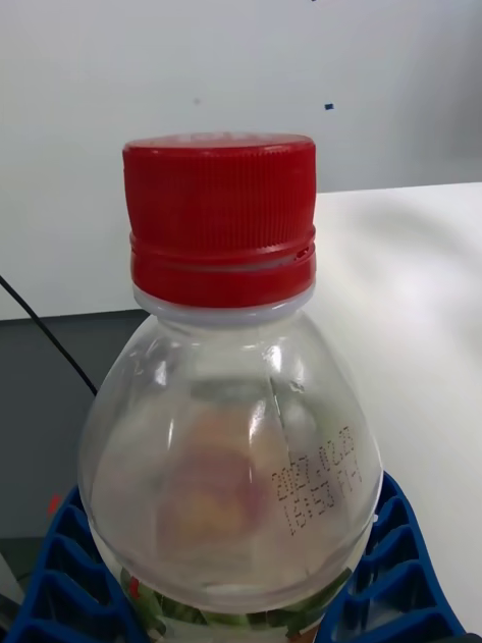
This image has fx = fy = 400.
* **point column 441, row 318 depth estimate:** 410 mm
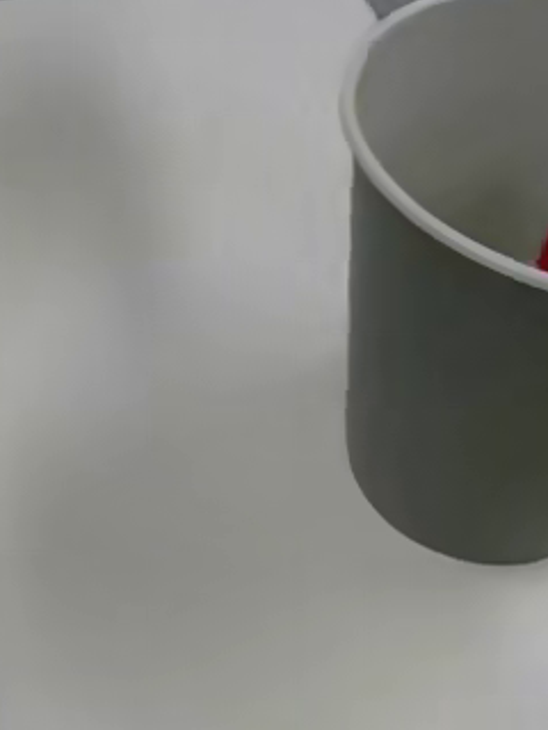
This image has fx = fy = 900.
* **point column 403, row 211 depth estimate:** 321 mm
